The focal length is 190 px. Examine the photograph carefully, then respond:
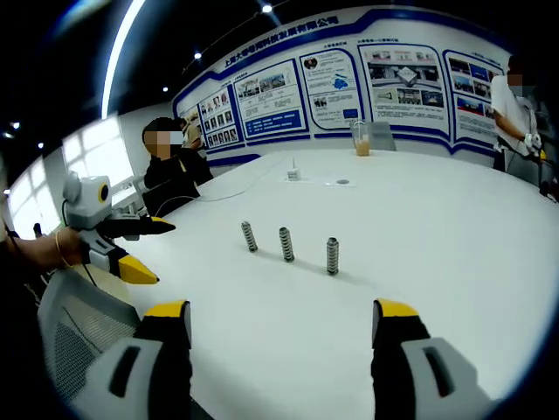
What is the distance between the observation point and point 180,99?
3.302 m

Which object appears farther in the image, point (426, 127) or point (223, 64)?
point (223, 64)

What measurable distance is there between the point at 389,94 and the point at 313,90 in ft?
3.125

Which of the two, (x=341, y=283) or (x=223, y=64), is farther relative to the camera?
(x=223, y=64)

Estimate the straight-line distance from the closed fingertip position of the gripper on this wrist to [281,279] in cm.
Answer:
13.2

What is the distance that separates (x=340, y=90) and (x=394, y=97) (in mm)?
649

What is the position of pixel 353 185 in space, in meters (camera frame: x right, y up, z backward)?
(0.207, 0.089, -0.507)

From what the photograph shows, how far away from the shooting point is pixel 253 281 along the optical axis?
0.260m

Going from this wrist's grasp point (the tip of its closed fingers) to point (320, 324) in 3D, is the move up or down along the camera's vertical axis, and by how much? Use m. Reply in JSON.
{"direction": "down", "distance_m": 0.060}

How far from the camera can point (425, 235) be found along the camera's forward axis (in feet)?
0.844

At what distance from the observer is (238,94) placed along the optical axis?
8.163 feet

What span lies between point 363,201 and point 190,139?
91.24 inches

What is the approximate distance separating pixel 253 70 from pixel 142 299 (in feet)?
9.834

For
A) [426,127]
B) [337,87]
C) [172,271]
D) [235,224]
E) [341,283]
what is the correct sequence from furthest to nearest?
1. [337,87]
2. [426,127]
3. [235,224]
4. [172,271]
5. [341,283]

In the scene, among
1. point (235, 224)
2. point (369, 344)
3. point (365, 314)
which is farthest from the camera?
point (235, 224)

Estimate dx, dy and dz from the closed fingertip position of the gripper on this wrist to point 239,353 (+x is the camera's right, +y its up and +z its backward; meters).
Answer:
(-0.052, -0.090, -0.033)

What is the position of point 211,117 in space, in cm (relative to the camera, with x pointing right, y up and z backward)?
(-140.2, 194.9, -306.6)

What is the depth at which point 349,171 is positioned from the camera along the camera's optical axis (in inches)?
24.87

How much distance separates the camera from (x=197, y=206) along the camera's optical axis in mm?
607

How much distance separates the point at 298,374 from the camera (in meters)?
0.130

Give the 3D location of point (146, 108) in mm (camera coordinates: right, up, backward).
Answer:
(-3470, 2729, -3092)

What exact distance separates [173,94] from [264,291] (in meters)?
5.298

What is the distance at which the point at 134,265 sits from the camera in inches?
5.76

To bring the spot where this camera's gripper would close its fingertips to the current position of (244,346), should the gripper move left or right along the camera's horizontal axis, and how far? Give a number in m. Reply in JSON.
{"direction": "left", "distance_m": 0.048}

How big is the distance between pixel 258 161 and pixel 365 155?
62.8 cm

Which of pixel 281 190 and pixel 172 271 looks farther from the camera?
pixel 281 190

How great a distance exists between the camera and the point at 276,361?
0.479 feet
